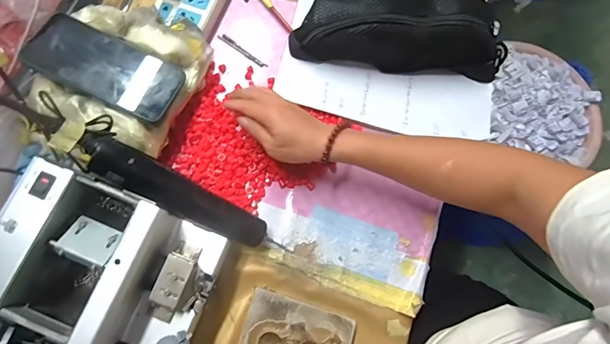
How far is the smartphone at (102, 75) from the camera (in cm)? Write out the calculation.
Edge pixels: (32, 37), (174, 99)
Actual size across the view ≈ 17.2 cm
Size in the image = √((174 − 32)² + (99 − 37)²) = 155 px
Focal length ≈ 370 px
Depth = focal length × actual size ÷ size in the image = 370 × 17.2 ÷ 155 = 41.1 cm
